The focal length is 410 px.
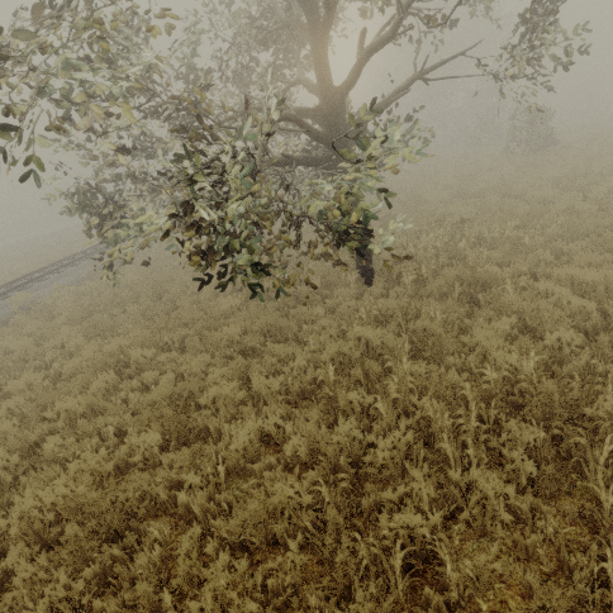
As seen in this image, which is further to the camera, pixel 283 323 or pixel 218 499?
pixel 283 323

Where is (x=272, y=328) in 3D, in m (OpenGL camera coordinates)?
(-0.70, -0.44, -8.43)

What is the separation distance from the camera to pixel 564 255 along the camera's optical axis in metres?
9.73

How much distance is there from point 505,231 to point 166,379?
8775mm

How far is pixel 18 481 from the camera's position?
5.97 meters

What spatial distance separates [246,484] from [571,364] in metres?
4.49

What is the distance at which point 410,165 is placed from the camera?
3244cm

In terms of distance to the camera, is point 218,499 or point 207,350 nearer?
point 218,499

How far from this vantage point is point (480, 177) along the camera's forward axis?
19.0 m

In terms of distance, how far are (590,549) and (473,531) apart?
0.92 metres

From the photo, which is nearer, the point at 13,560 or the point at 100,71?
the point at 13,560

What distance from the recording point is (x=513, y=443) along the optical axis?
446cm

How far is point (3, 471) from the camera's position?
5835 millimetres

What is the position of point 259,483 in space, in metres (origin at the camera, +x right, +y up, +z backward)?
(-0.60, -2.20, -5.16)

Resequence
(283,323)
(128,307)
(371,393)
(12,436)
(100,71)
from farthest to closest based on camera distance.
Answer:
(128,307) > (283,323) > (12,436) > (371,393) > (100,71)

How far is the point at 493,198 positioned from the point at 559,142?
38.4 ft

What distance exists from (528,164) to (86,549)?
22084 mm

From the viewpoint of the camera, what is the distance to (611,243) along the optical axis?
8.53m

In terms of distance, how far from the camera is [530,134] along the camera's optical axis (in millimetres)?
23271

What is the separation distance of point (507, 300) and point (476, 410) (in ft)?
8.96

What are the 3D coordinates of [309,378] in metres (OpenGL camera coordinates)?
(0.05, -1.13, -6.53)

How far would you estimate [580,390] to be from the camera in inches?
183

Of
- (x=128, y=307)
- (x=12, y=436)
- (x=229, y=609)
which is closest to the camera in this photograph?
(x=229, y=609)
